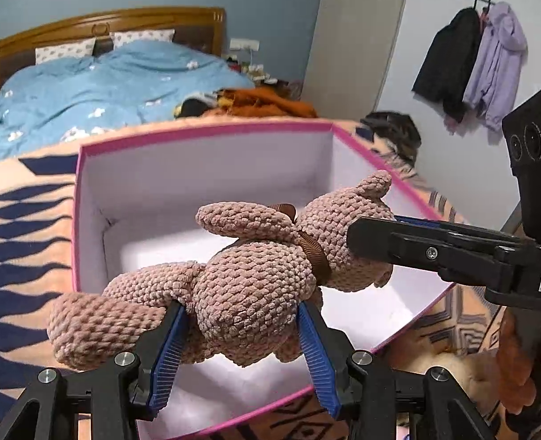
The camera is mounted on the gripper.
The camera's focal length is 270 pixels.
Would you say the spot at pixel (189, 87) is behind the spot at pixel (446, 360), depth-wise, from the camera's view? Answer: yes
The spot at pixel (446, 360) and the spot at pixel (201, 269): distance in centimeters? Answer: 21.3 centimetres
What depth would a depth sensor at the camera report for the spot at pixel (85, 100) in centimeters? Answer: 75.1 centimetres
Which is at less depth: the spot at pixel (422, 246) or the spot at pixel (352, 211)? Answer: the spot at pixel (422, 246)
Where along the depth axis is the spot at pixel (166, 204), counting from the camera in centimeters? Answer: 29.2 centimetres
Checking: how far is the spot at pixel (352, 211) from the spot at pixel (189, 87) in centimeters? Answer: 113.8 centimetres
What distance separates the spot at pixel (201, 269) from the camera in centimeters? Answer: 10.7 centimetres
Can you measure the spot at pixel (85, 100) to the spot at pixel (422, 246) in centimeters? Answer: 106.5 centimetres
